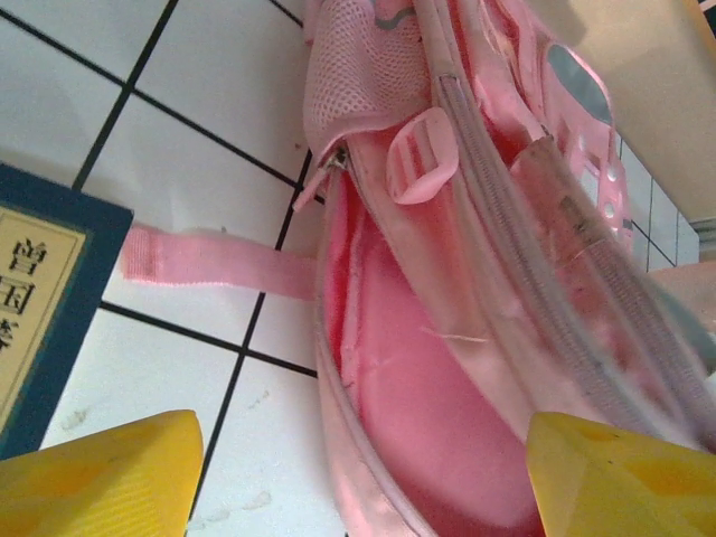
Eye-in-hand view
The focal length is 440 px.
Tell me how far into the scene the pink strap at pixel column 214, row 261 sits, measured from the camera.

approximately 22.8 centimetres

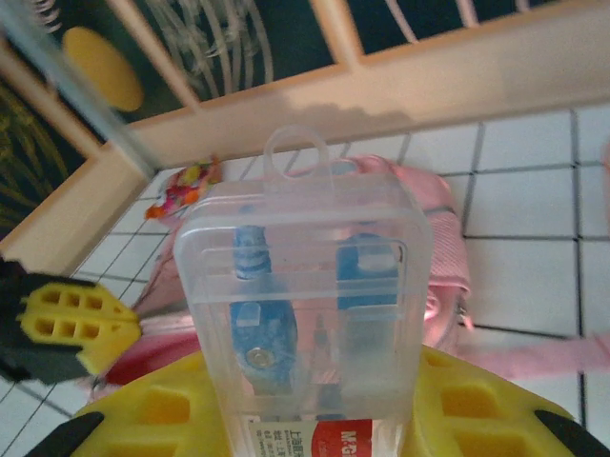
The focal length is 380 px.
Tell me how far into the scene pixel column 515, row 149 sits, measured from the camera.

approximately 44.2 centimetres

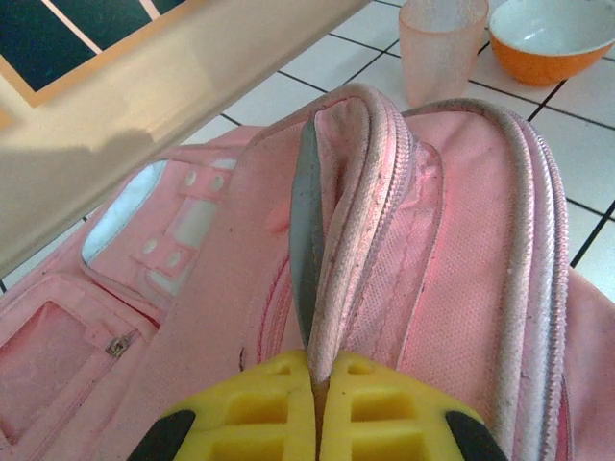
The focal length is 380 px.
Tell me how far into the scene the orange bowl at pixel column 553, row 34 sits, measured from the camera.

approximately 40.1 centimetres

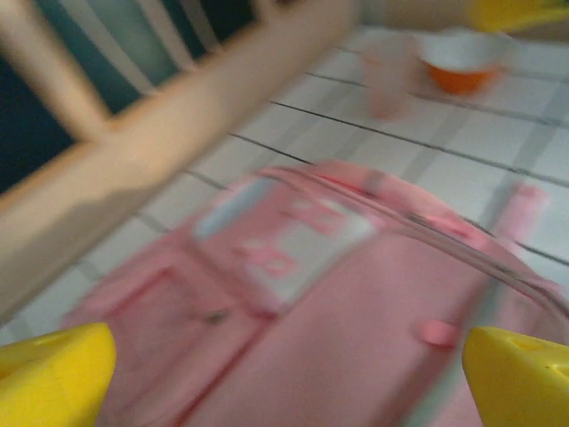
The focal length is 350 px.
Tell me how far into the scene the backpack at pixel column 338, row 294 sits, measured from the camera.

approximately 24.2 centimetres

